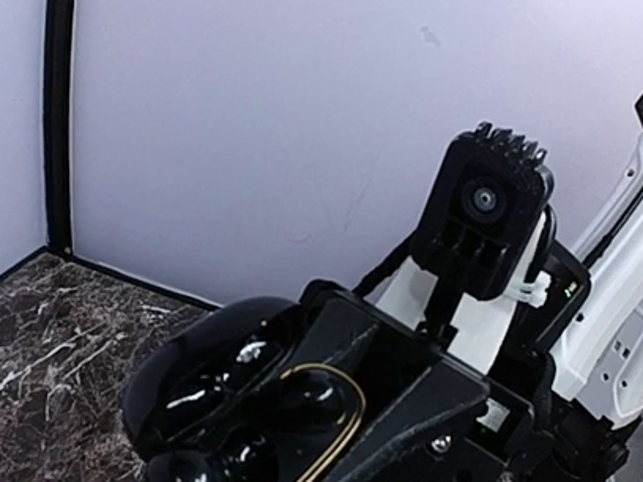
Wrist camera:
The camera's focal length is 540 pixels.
Who is nearer to the camera, the point at 484,430 or the point at 219,37?
A) the point at 219,37
B) the point at 484,430
B

delta depth the point at 101,13 vs the point at 524,5?
A) 15 cm
B) 8 cm
A

Distance of the point at 257,266 relative to the point at 591,106?
A) 48 cm
B) 76 cm
A

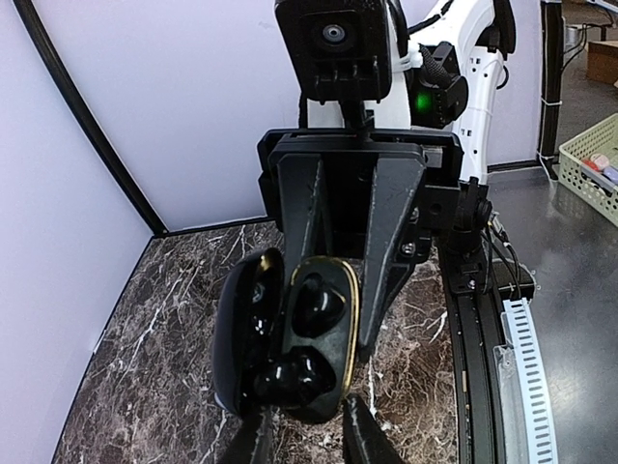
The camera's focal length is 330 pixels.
Who is nearer to the camera, the point at 255,118 or the point at 348,382?
A) the point at 255,118
B) the point at 348,382
B

Distance of the point at 158,403 relative to the point at 391,175?
A) 55 cm
B) 201 cm
C) 385 cm
D) 105 cm
A

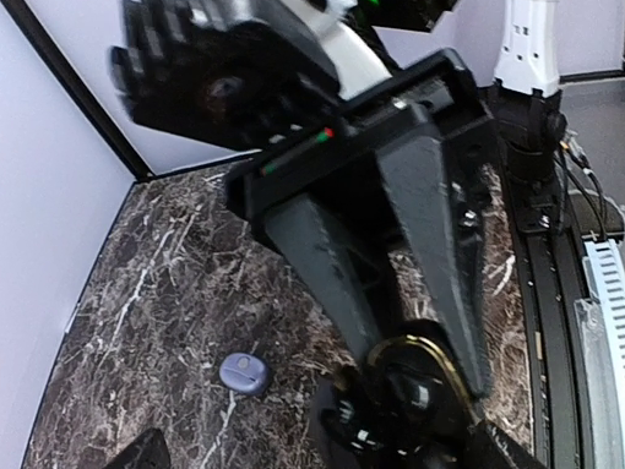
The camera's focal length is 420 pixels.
Who is nearer to the camera, the point at 278,127 or the point at 325,345?
A) the point at 325,345
B) the point at 278,127
B

Distance of the point at 278,127 relative to the point at 164,334?
A) 108 cm
B) 53 cm
C) 219 cm
B

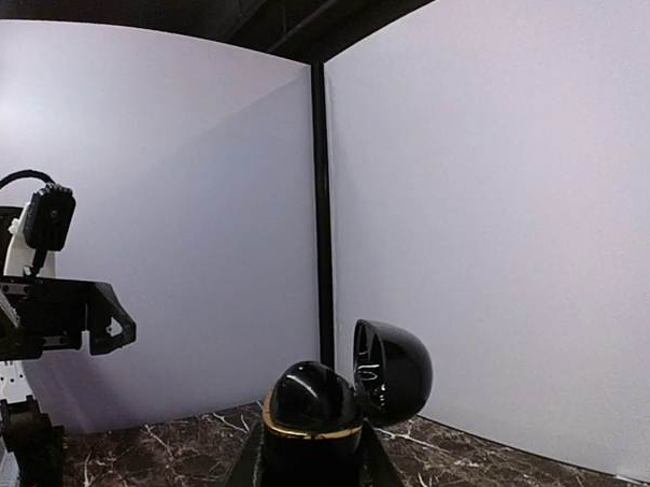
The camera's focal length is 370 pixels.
Who is nearer to the camera, the point at 496,238 or the point at 40,231?
A) the point at 496,238
B) the point at 40,231
B

Distance of the point at 496,238 relative to the point at 225,321?
A) 16 cm
B) 128 cm
C) 32 cm
D) 64 cm
D

